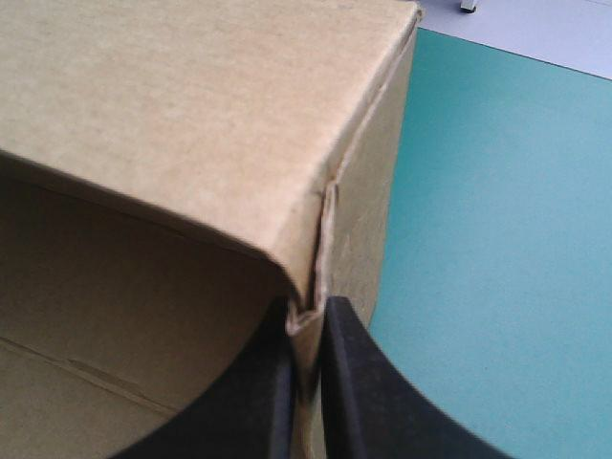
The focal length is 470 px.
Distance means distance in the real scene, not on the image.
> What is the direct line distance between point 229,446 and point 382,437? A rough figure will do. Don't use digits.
Two centimetres
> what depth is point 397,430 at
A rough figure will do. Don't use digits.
Seven centimetres
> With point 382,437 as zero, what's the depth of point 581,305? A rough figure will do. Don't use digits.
Twenty centimetres
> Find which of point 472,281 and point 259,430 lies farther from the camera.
Point 472,281
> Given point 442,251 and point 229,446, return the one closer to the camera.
Point 229,446
